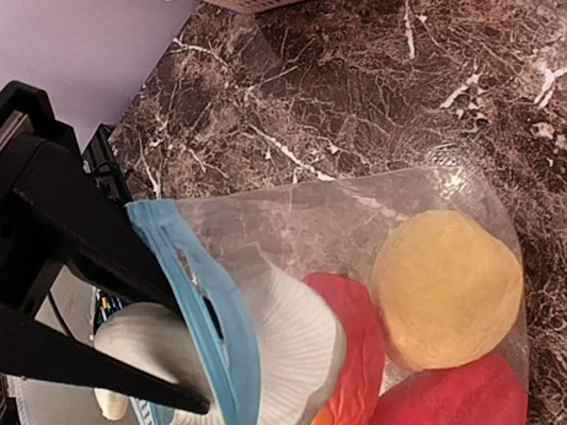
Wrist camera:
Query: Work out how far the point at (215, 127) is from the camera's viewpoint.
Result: 45.3cm from the camera.
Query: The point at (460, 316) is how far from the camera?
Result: I'd estimate 16.3cm.
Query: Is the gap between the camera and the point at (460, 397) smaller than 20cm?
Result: yep
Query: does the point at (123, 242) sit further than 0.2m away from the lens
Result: nope
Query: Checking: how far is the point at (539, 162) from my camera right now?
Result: Looks like 24.1cm.
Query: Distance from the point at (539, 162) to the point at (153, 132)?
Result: They're about 45.4cm apart.
